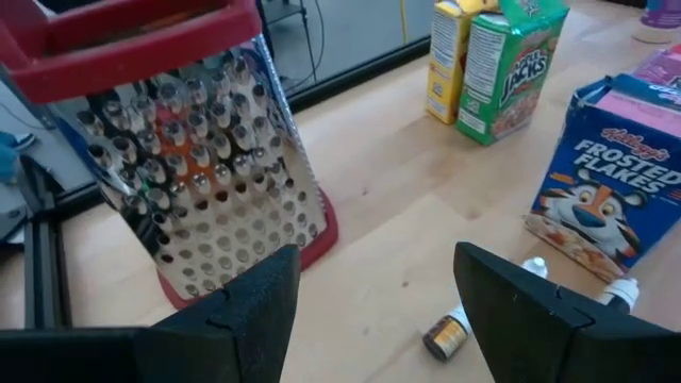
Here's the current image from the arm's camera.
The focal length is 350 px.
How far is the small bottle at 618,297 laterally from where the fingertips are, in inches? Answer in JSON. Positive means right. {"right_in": 6.5}
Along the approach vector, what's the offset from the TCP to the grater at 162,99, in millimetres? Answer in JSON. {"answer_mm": 74}
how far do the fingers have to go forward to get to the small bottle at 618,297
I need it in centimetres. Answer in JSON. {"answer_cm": 8.7}
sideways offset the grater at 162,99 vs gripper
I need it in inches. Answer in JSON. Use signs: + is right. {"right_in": -3.8}
